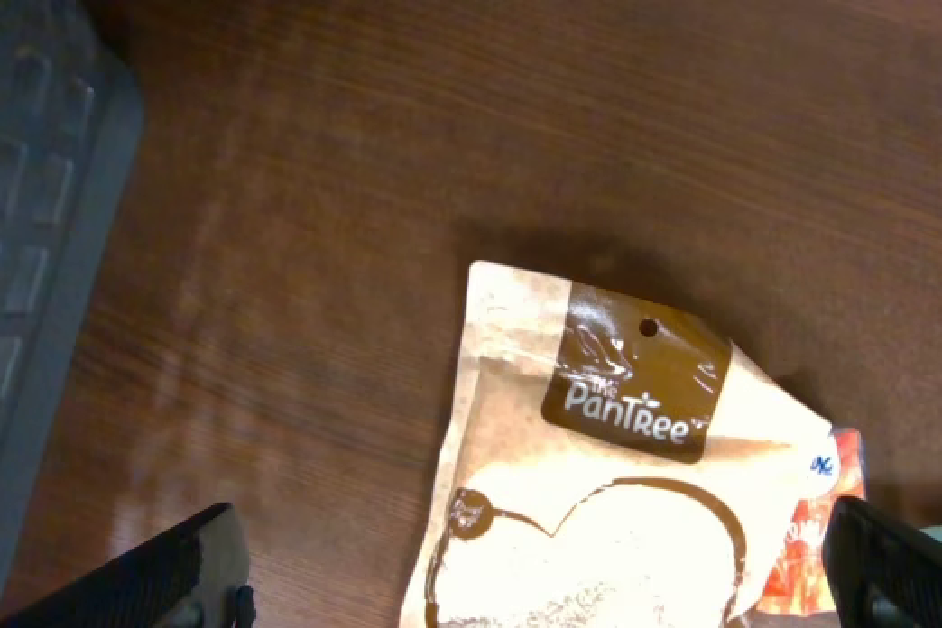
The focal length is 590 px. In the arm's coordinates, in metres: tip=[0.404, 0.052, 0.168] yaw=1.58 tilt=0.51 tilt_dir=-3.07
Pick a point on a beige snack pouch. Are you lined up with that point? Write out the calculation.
Beige snack pouch: pixel (628, 448)
Spot straight below the gripper: (549, 424)
Error right in the picture ~ 0.033 m
Error up in the picture ~ -0.009 m
Picture right, in the arm's axes = (cos(yaw), sin(yaw)) = (cos(1.58), sin(1.58)) = (-0.009, 1.000)
Picture up, in the arm's axes = (-sin(yaw), cos(yaw)) = (-1.000, -0.009)
Move = error right * picture right + error up * picture up = 0.033 * (-0.009, 1.000) + (-0.009) * (-1.000, -0.009) = (0.009, 0.033) m
Goal = tip + move = (0.404, 0.052) + (0.009, 0.033) = (0.413, 0.085) m
Distance to move = sqrt(0.009**2 + 0.033**2) = 0.034 m
Lined up (within 0.02 m)? 0.034 >= 0.02, so no
